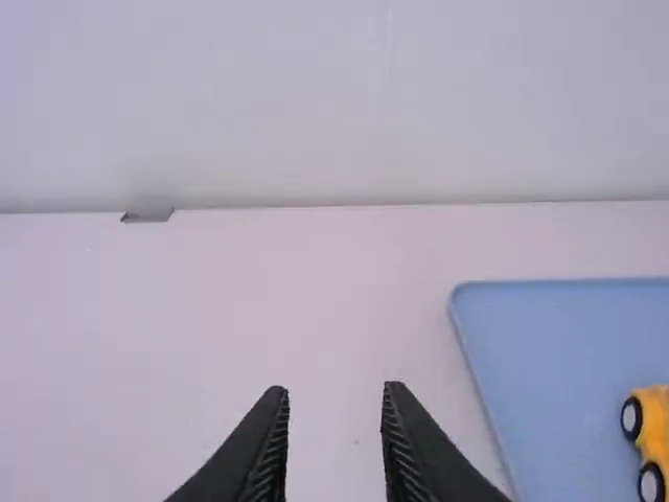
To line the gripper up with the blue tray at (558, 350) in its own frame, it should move 19.4 centimetres to the right and 15.9 centimetres down.
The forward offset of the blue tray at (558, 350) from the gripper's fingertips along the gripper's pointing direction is 21.6 centimetres.
